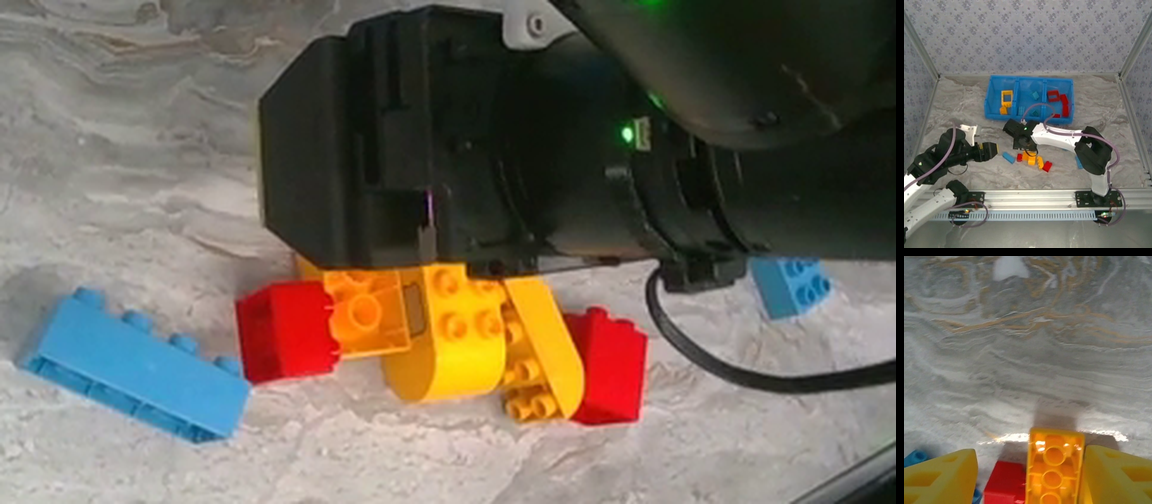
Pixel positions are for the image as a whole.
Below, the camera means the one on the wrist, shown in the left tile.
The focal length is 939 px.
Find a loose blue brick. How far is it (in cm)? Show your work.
Position in the image: (129, 367)
Edge pixels: (46, 324), (241, 410)
Size in pixels = √((241 − 46)² + (410 − 324)²) = 213 px
True size ≈ 6.3 cm
Depth = focal length × true size ÷ size in pixels = 939 × 6.3 ÷ 213 = 27.8 cm
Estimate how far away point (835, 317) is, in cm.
53.4
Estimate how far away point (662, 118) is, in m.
0.192
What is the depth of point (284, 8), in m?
0.371
